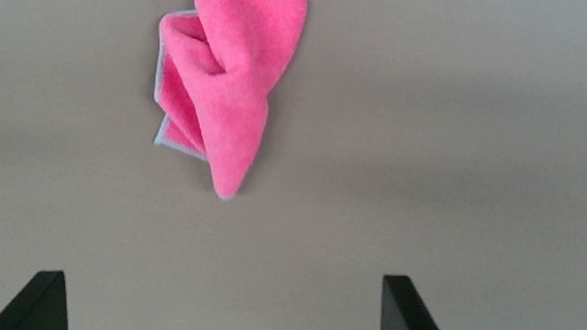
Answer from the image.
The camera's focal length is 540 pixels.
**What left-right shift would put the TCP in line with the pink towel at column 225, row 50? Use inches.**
From here, 0.8 inches left.

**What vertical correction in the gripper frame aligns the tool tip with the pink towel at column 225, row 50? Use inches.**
Move 2.3 inches up.

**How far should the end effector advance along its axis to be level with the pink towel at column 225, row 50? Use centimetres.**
Close to 30.5 centimetres.

